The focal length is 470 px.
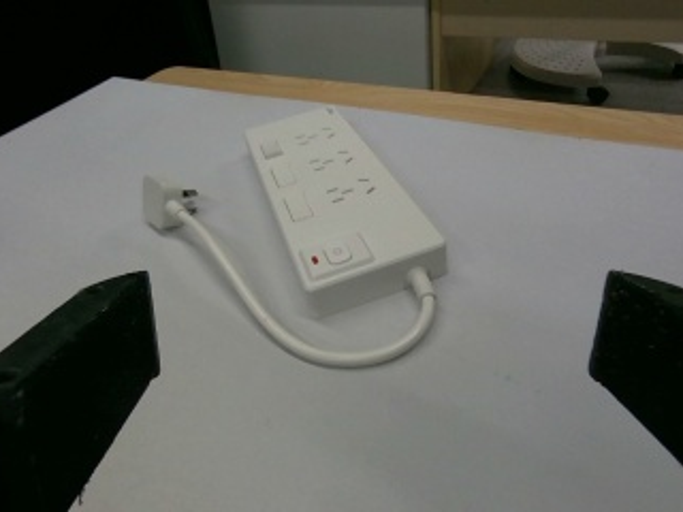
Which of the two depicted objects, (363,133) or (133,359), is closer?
(133,359)

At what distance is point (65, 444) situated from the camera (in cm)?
6.4

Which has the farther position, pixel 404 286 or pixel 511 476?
pixel 404 286

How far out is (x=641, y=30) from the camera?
1.203 m

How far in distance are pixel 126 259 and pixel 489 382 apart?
26.0cm

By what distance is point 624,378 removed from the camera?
0.284 feet

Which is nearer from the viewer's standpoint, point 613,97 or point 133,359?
point 133,359

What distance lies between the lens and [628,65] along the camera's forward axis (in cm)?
180.0

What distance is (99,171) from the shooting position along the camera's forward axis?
0.442m

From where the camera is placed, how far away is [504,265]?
27.9 cm

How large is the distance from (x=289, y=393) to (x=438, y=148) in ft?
0.805

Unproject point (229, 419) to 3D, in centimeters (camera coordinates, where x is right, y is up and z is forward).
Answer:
(-5.6, -8.1, 22.8)

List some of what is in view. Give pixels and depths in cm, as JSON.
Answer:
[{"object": "strip", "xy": [338, 210], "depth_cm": 30.1}]

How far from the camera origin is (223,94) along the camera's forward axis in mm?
543

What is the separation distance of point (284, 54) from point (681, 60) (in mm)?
1417

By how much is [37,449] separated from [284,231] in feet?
0.779

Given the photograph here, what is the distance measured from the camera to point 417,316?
0.260 metres

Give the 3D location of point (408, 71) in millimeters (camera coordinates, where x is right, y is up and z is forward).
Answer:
(224, 619, 1556)
